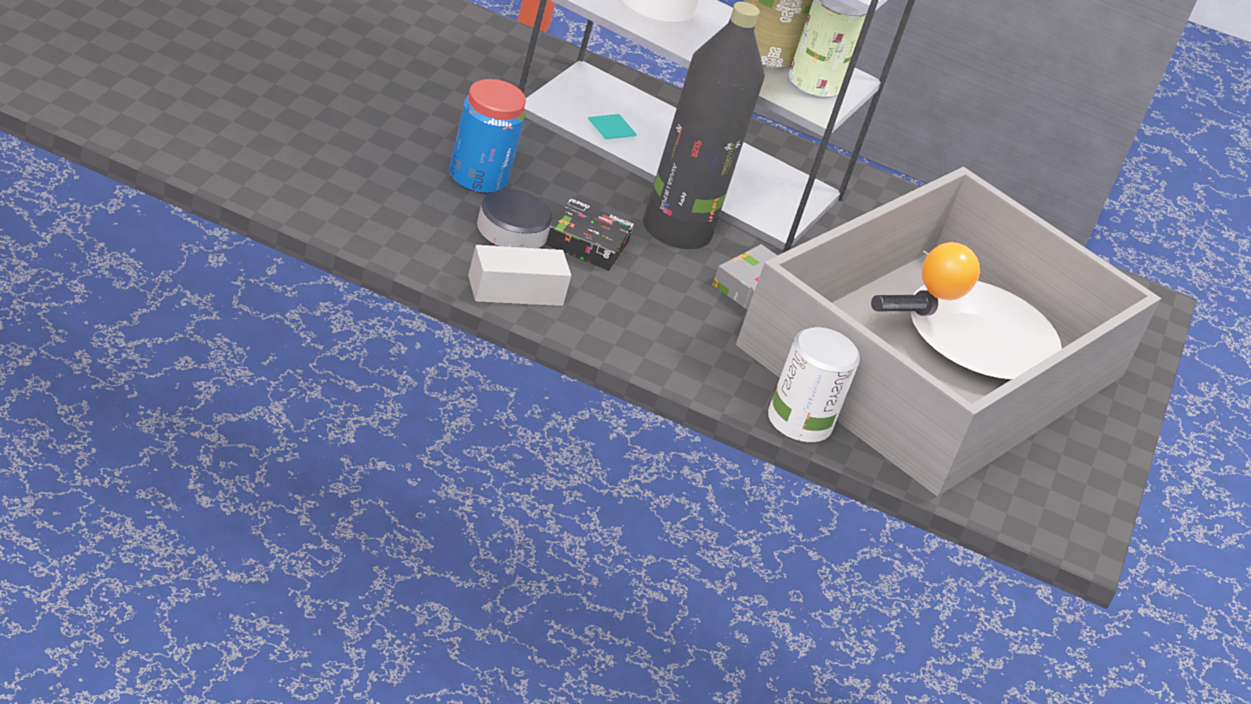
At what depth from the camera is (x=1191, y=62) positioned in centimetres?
521.5

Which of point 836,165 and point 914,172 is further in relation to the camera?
point 914,172

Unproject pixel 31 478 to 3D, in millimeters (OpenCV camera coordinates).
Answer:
(-864, 184, 3222)

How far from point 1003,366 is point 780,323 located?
31.2cm

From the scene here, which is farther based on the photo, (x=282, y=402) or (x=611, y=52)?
(x=611, y=52)

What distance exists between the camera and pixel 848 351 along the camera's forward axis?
2.40 metres

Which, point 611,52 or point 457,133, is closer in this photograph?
point 457,133

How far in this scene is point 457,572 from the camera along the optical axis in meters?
3.28

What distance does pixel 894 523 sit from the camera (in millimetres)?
3617

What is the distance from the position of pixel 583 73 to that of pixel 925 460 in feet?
2.61

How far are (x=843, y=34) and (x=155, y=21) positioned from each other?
34.12 inches

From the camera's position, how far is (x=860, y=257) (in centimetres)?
263.8

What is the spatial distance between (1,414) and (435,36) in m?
0.94

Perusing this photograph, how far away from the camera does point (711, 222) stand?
266.5 cm

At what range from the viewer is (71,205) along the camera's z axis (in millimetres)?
3749

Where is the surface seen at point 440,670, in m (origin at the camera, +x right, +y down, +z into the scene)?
(-0.261, 0.449, 3.121)

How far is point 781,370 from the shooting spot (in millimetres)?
2510
